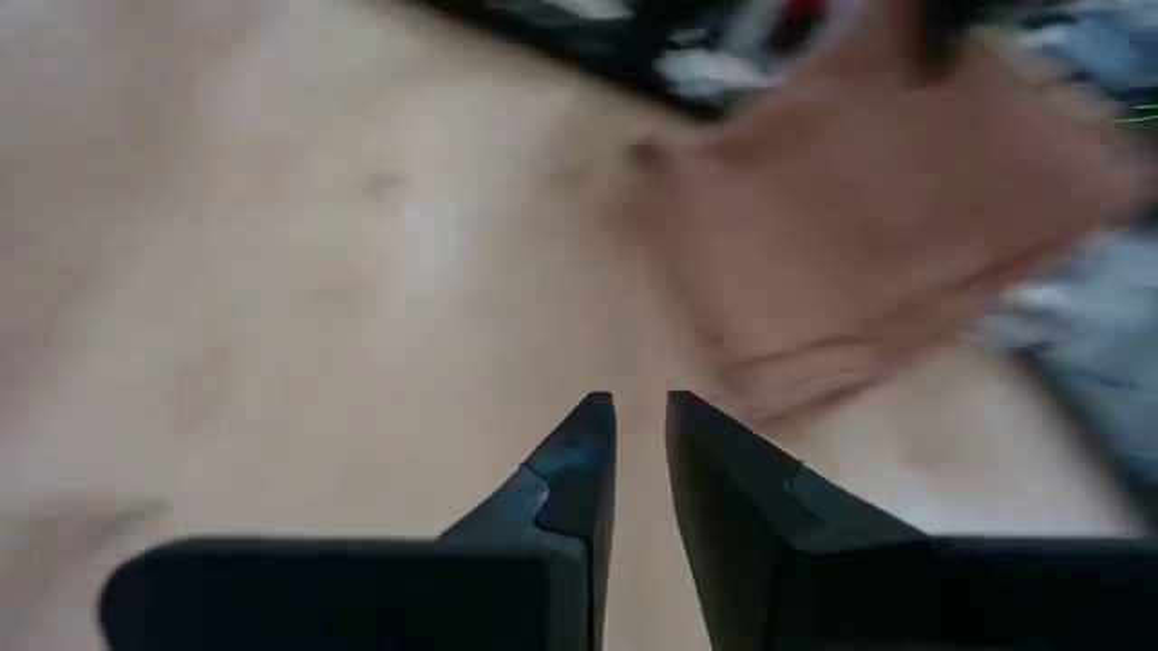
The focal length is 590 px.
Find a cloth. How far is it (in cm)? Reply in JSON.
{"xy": [851, 216], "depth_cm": 31.8}
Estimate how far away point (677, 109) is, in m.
0.481
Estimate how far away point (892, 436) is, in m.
0.348
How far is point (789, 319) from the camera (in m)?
0.316
